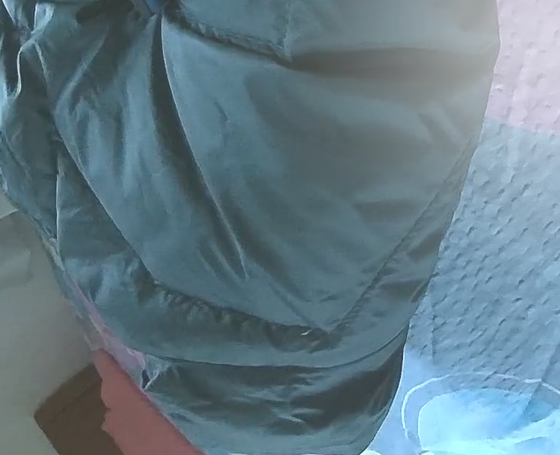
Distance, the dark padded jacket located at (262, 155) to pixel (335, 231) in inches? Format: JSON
{"result_in": 1.0}
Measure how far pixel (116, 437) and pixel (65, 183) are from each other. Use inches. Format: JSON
{"result_in": 56.3}
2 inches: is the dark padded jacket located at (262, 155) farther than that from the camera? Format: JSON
{"result": true}
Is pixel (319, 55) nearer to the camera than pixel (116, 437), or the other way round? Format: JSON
{"result": "pixel (319, 55)"}
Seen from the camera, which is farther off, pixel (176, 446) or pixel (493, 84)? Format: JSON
{"result": "pixel (176, 446)"}
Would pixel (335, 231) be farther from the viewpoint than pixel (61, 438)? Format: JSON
{"result": false}
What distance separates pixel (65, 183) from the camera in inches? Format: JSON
{"result_in": 5.3}
